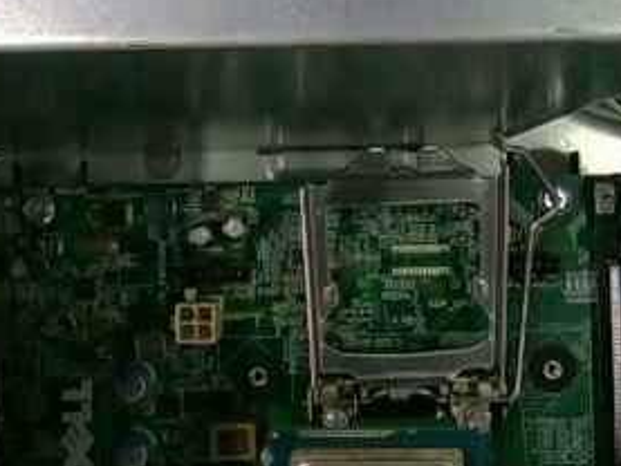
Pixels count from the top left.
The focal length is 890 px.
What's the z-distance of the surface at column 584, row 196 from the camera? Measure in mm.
228 millimetres

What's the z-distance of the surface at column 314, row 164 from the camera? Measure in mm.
231 millimetres

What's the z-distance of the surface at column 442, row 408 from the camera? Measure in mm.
226 millimetres

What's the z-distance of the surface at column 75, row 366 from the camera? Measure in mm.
231 millimetres

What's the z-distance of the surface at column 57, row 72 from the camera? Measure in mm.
102 millimetres

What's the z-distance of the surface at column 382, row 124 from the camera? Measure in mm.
172 millimetres

